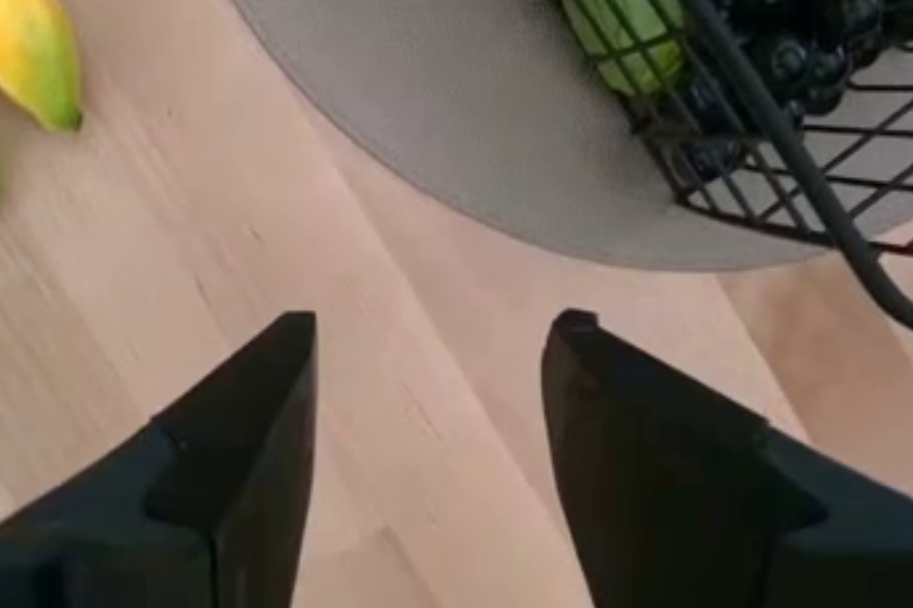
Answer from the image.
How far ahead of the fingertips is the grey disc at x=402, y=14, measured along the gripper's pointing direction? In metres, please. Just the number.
0.19
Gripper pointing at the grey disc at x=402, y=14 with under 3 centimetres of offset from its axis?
Yes
